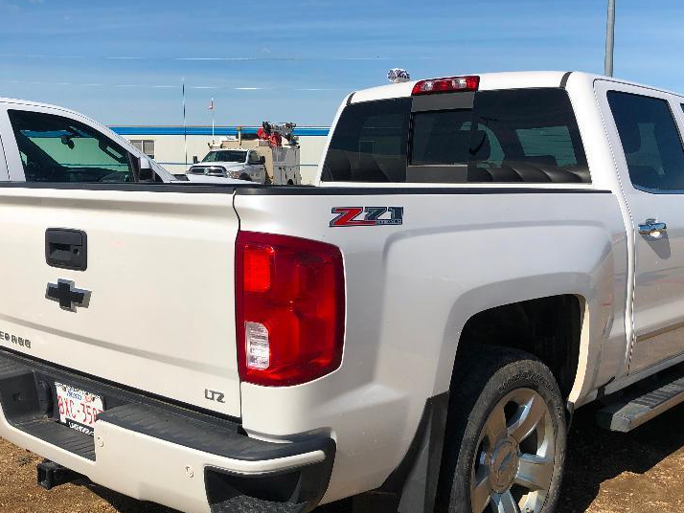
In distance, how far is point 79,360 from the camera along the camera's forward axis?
292 centimetres

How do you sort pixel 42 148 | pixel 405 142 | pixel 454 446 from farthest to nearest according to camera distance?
pixel 42 148
pixel 405 142
pixel 454 446

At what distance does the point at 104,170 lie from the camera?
657 cm

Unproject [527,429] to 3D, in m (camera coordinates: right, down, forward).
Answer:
(0.74, 0.69, 3.22)

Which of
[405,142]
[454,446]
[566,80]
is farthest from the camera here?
[405,142]

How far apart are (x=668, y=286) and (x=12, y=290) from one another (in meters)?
2.97

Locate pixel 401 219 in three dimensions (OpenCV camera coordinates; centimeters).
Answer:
(19, -12, 257)

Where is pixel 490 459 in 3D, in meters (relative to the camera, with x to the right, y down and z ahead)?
(0.56, 0.76, 3.04)

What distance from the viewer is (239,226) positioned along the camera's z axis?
7.69 ft

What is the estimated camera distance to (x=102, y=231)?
2.73m

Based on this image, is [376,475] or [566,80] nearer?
[376,475]

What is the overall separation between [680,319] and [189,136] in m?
47.0

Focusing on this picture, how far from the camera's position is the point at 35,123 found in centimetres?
620

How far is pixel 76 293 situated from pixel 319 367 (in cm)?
99

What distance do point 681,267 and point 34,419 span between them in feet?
10.1

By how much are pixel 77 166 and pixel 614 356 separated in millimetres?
4442

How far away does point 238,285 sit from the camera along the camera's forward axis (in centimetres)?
234

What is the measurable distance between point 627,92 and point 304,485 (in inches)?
112

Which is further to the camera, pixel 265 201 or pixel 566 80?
pixel 566 80

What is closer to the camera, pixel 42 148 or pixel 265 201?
pixel 265 201

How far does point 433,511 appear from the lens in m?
2.82

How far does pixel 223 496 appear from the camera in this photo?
2354 millimetres

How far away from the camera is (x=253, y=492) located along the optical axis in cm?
237
